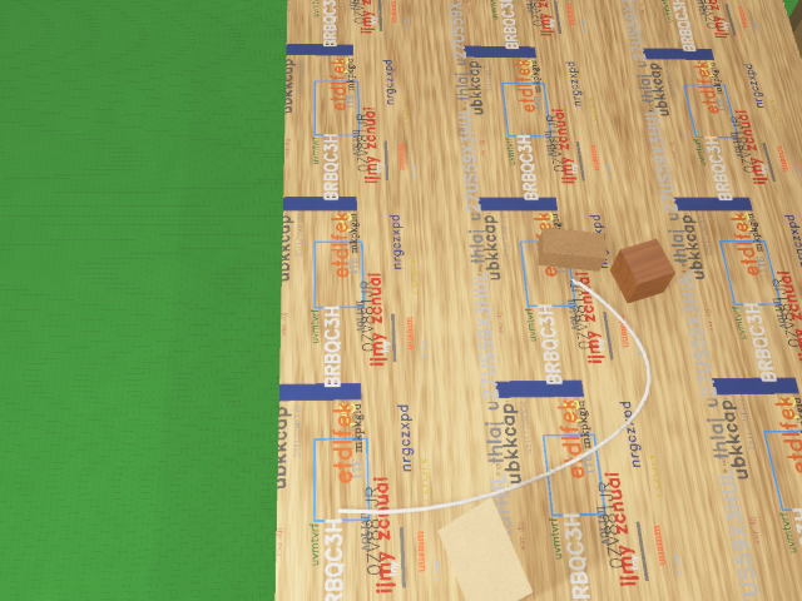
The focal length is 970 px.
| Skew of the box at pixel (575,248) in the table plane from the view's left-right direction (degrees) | 5° |
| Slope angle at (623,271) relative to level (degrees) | 89° |
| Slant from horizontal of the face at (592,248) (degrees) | 0° |
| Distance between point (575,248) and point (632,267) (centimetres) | 7 centimetres |
